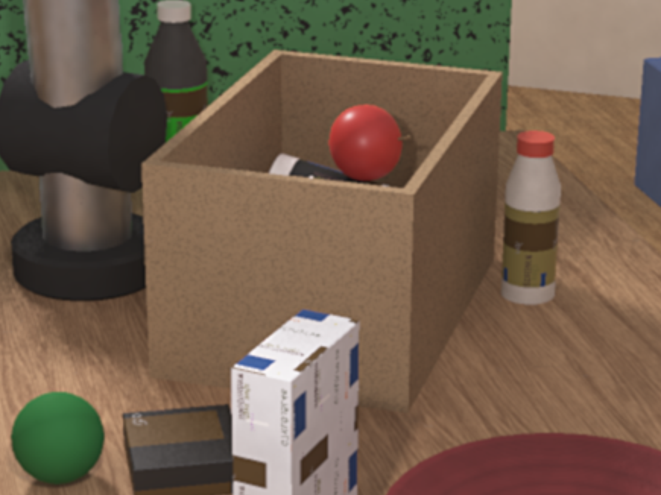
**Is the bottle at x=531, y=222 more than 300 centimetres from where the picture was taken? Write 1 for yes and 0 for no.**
0

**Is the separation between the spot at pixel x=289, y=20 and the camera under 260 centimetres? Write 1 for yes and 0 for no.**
1

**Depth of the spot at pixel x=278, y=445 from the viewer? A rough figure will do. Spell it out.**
One hundred five centimetres

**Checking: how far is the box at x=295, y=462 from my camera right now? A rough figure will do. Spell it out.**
One hundred six centimetres

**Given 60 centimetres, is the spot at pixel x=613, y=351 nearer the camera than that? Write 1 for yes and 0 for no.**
0

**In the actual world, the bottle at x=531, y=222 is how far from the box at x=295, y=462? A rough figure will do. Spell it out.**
Forty-nine centimetres

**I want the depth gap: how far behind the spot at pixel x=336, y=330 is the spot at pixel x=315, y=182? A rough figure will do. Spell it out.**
Twenty centimetres

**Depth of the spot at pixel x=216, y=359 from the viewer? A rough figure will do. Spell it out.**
One hundred thirty-seven centimetres

